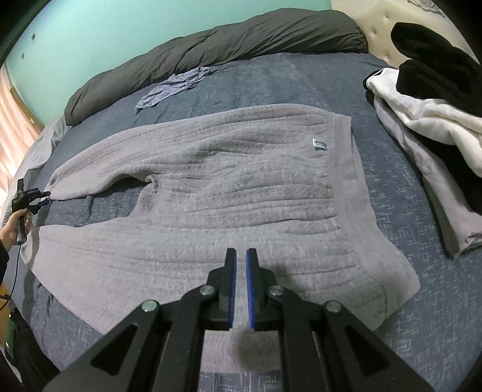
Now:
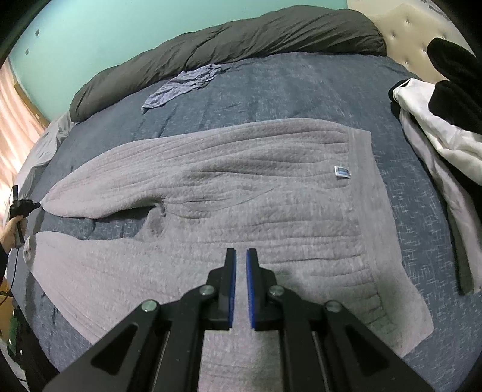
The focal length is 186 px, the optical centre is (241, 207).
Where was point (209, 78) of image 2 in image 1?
[197, 80]
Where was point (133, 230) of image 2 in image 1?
[126, 212]
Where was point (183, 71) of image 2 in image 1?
[173, 74]
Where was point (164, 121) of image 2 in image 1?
[155, 119]
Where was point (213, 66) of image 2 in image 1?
[201, 69]
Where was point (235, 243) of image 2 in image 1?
[217, 209]
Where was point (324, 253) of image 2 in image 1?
[297, 214]
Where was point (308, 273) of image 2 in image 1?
[282, 231]
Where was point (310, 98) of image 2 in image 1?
[289, 93]
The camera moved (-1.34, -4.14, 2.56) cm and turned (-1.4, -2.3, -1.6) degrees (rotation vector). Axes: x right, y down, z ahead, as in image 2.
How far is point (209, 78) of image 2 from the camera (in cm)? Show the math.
Match in image 1: (197, 80)
Lens distortion: too large to triangulate
Estimated depth ≈ 53.1 cm
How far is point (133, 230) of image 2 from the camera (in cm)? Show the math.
Match in image 1: (126, 212)
Lens distortion: too large to triangulate
Estimated depth ≈ 26.6 cm
